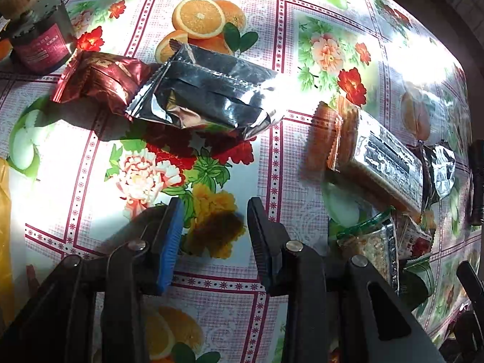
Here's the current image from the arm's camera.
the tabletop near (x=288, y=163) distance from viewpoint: 14.4 centimetres
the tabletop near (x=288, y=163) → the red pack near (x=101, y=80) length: 13.3 centimetres
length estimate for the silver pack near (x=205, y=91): 9.0 centimetres
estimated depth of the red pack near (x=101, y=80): 11.8 centimetres
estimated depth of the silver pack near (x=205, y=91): 12.9 centimetres
